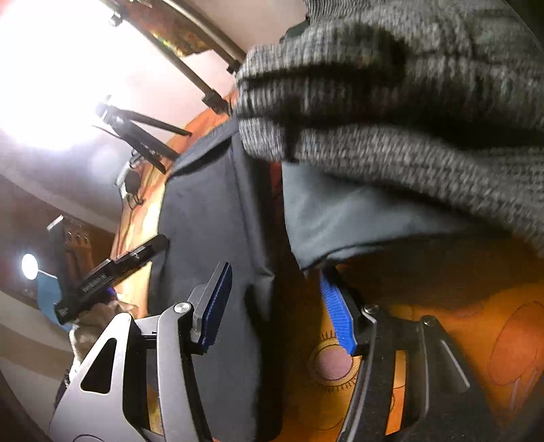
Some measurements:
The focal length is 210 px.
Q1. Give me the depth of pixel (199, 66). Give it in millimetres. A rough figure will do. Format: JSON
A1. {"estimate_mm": 296}

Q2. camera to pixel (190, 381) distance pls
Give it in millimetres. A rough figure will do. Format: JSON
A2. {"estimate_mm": 42}

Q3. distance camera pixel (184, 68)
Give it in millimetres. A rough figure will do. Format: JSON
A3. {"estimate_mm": 221}

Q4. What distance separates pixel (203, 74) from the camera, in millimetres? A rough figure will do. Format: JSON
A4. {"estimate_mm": 315}

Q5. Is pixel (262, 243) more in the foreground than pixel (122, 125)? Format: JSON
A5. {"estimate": true}

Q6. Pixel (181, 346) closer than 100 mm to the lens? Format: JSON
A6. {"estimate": true}

